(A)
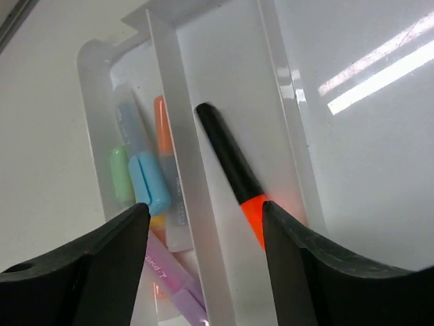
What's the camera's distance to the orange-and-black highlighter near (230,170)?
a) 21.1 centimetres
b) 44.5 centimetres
a
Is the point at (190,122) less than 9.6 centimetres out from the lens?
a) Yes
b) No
b
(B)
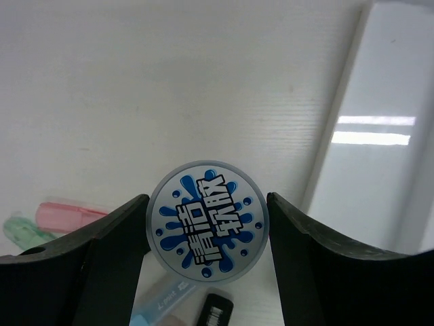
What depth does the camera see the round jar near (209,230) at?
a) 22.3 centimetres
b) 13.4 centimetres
b
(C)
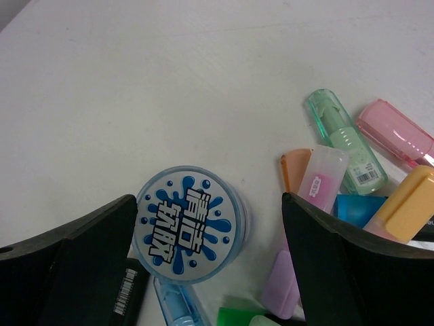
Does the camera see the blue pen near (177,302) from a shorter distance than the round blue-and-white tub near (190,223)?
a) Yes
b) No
b
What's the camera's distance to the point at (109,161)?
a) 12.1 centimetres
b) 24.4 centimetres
b
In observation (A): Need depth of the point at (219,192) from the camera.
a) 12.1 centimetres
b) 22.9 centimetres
b
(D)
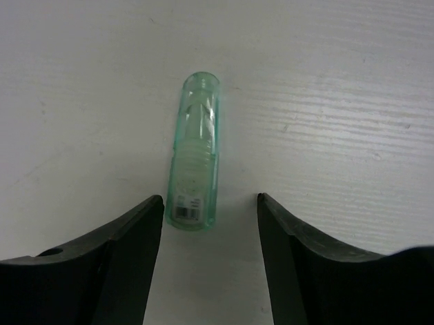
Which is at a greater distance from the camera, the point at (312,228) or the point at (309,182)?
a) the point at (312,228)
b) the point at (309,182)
b
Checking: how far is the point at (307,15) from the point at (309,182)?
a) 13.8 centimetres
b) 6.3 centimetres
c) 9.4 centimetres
c
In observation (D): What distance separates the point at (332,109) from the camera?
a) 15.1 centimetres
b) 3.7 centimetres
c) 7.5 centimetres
a
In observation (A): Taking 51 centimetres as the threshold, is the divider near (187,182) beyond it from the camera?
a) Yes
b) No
b
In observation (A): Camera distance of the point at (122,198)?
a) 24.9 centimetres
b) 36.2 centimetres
a
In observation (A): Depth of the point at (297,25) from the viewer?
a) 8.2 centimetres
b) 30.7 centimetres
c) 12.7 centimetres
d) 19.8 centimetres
d
